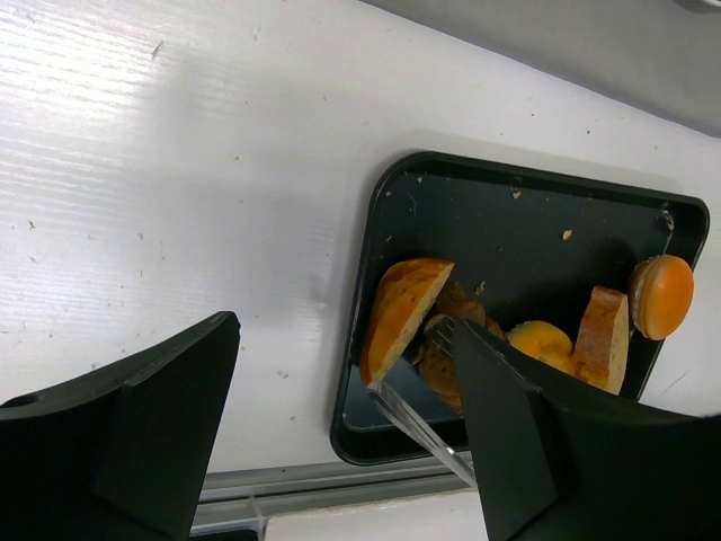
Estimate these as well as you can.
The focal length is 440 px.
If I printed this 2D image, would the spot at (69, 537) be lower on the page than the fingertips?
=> yes
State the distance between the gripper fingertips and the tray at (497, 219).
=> 22.4 cm
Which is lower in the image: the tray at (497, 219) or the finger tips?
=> the finger tips
